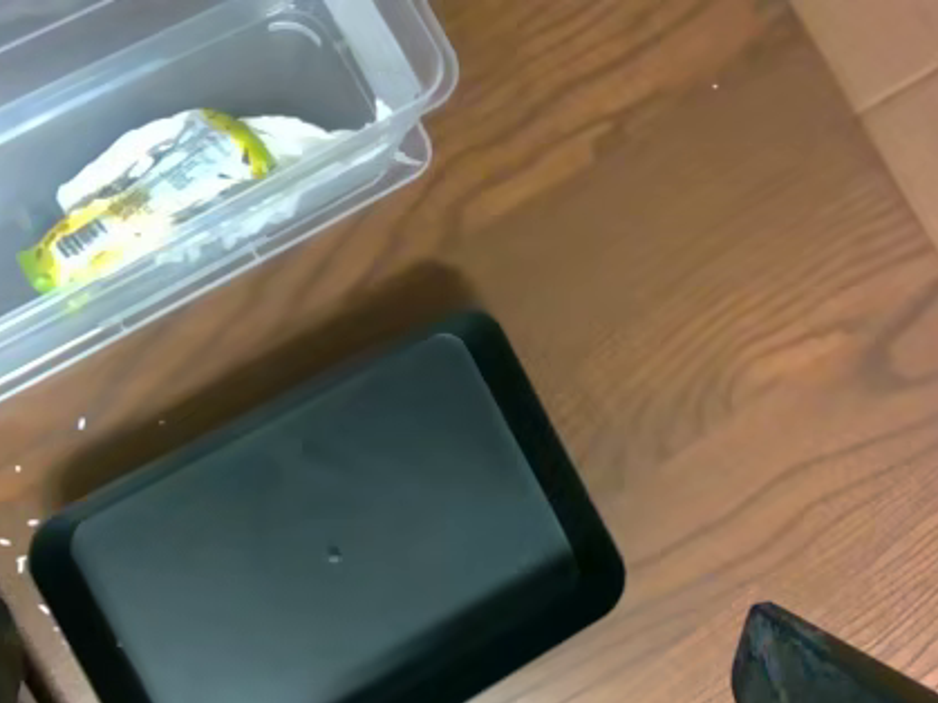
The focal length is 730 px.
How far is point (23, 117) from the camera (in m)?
0.40
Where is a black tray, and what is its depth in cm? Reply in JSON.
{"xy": [325, 569], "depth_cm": 40.6}
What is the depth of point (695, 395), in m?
0.45
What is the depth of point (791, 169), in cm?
46.4
